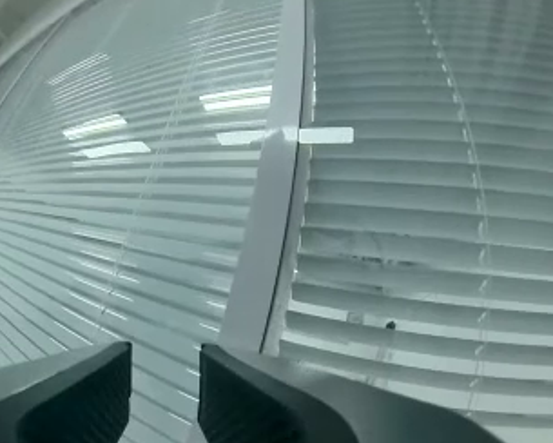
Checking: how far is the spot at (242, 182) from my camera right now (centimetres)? 27.2
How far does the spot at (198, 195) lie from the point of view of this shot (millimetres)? 278
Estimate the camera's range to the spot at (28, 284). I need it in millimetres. 281
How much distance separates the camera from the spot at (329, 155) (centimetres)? 23.3
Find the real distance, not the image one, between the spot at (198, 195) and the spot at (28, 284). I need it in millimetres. 299
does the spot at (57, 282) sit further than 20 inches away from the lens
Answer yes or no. No.
